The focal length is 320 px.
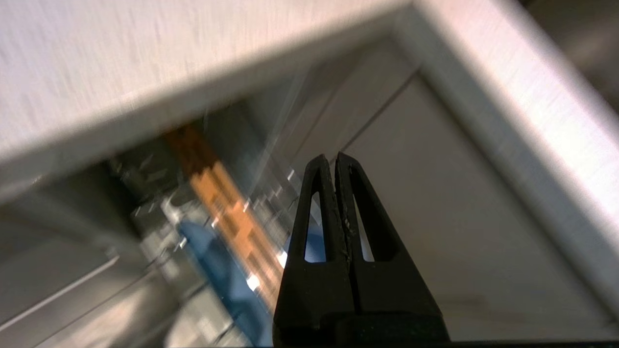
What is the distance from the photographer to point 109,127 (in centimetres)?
18.1

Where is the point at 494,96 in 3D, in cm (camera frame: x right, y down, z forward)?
(15.9, -6.7, 27.2)

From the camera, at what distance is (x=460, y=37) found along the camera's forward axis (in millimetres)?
274

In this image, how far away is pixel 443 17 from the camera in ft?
0.902

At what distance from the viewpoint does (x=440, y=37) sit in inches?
11.00

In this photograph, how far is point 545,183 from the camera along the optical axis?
0.895ft

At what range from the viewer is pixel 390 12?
0.275 metres

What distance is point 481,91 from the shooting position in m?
0.279

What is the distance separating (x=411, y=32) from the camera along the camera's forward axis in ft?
0.996

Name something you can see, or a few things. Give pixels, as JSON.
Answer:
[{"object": "blurred plate", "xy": [218, 272]}]
